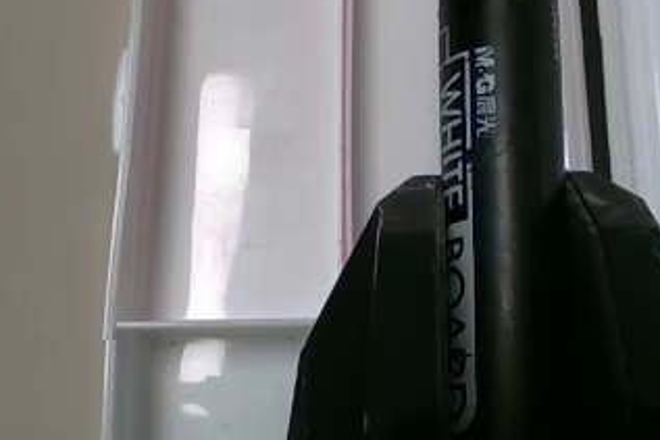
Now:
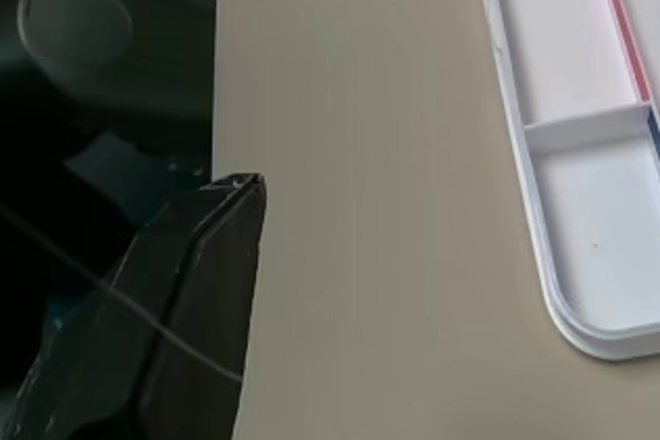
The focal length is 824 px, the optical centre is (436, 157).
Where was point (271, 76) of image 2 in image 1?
out of view
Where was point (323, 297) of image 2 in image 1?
out of view
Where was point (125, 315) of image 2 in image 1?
on the gripper
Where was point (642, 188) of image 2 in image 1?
out of view
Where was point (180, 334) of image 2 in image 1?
on the gripper
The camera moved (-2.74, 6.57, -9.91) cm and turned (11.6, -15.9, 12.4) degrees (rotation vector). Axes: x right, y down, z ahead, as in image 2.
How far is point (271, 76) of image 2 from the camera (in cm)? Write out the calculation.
Same point in image 1: out of view, so can't triangulate
Depth by eye ~ 26.6 cm
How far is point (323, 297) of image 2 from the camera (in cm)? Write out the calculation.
Same point in image 1: out of view, so can't triangulate
Depth by eye ~ 22.8 cm
